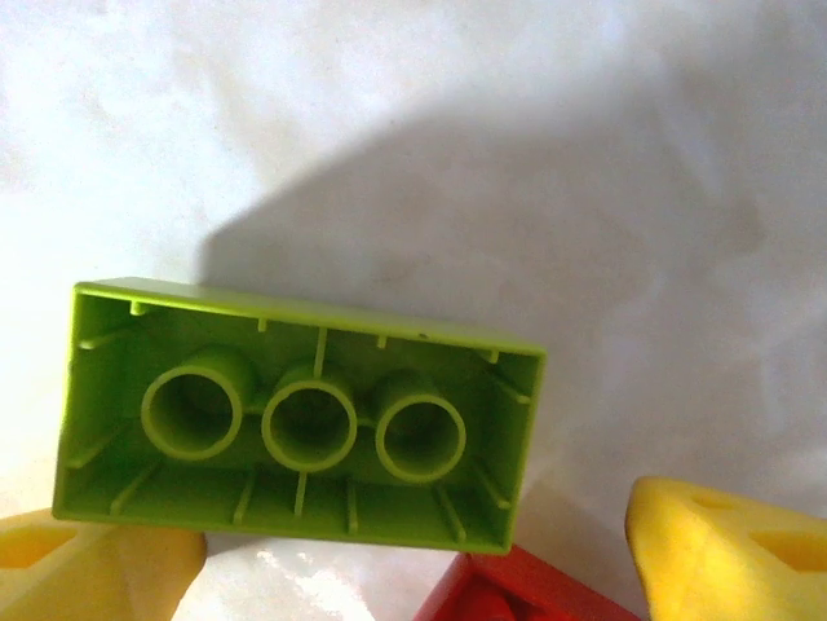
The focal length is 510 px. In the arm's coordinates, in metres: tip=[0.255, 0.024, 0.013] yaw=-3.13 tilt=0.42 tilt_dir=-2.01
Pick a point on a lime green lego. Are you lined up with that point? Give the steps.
Lime green lego: pixel (279, 453)
Spot straight below the gripper: (409, 500)
Gap right in the picture ≈ -0.022 m
Gap up in the picture ≈ 0.017 m
Picture right, in the arm's axes = (cos(yaw), sin(yaw)) = (cos(-3.13), sin(-3.13)) = (-1.000, -0.012)
Picture up, in the arm's axes = (-sin(yaw), cos(yaw)) = (0.012, -1.000)
Move = gap right * picture right + gap up * picture up = -0.022 * (-1.000, -0.012) + 0.017 * (0.012, -1.000) = (0.022, -0.017) m
New position = tip + move = (0.255, 0.024) + (0.022, -0.017) = (0.277, 0.007) m
Length of the move = sqrt(0.022^2 + (-0.017)^2) = 0.028 m
Lined up (within 0.02 m)? 0.028 >= 0.02, so no
